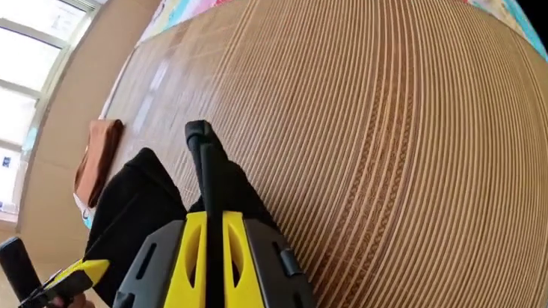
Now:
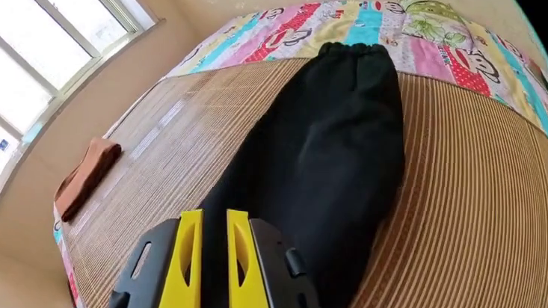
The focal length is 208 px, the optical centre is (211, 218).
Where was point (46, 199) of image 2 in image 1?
[66, 194]
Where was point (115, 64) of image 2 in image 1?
[86, 46]
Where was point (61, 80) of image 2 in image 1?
[39, 81]
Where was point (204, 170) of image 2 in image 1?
[209, 117]
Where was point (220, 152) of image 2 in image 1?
[219, 96]
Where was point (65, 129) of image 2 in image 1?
[60, 125]
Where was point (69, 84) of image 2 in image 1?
[47, 81]
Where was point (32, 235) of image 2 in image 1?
[63, 233]
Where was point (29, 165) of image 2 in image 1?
[38, 170]
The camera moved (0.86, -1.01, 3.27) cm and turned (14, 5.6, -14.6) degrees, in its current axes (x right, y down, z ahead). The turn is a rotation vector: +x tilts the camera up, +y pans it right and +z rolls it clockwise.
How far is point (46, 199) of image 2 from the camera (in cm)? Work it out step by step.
Same point in image 1: (66, 194)
Lens distortion: too large to triangulate
Depth by eye ~ 116.9 cm
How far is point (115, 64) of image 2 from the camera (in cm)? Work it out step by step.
Same point in image 1: (86, 46)
Lens distortion: too large to triangulate
Depth by eye ~ 111.8 cm
